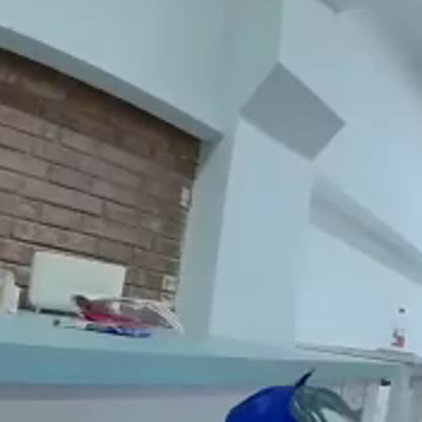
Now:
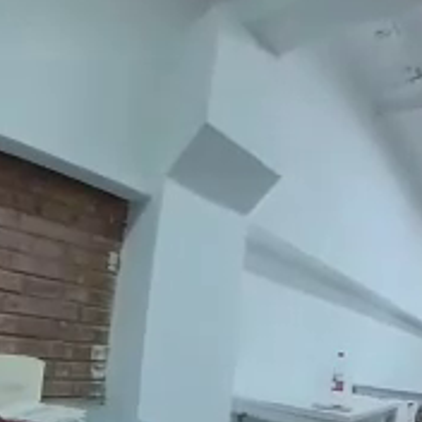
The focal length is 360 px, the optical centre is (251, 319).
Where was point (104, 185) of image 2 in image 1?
[179, 122]
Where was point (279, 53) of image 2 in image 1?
[339, 10]
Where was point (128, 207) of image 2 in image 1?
[200, 146]
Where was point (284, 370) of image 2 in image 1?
[342, 327]
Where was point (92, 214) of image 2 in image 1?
[167, 150]
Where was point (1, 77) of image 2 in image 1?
[88, 15]
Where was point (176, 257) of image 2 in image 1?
[247, 191]
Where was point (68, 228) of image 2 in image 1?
[145, 162]
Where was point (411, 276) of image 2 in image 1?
out of view
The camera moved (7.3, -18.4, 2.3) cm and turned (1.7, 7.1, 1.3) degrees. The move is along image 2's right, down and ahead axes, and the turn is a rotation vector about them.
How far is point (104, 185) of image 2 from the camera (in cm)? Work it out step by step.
Match in image 1: (179, 122)
Lens distortion: too large to triangulate
Depth by eye ≈ 100.7 cm
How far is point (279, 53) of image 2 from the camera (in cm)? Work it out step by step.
Match in image 1: (339, 10)
Lens distortion: too large to triangulate
Depth by eye ≈ 124.0 cm
